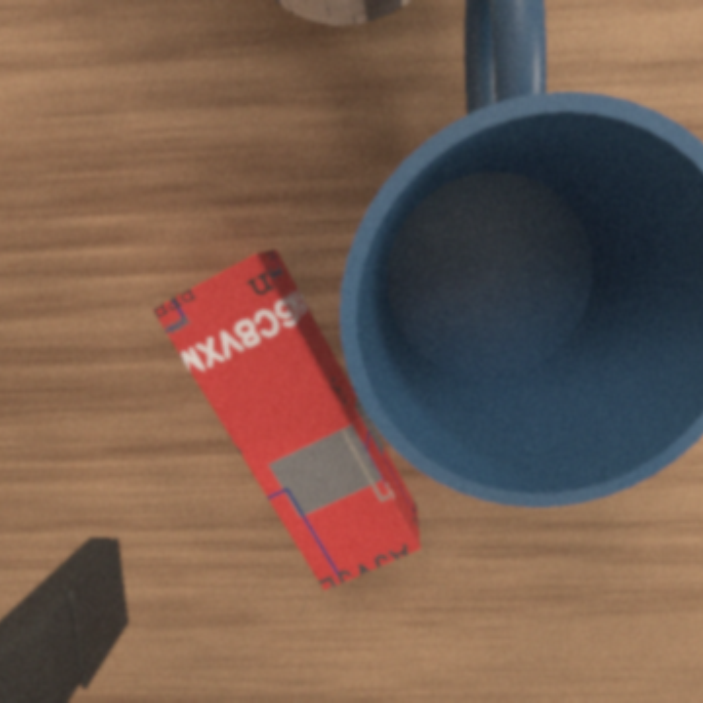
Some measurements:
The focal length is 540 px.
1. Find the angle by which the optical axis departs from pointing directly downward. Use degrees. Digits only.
15
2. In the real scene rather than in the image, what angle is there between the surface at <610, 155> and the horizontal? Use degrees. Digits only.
87
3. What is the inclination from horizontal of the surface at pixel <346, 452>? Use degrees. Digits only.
0
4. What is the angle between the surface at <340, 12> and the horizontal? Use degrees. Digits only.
90
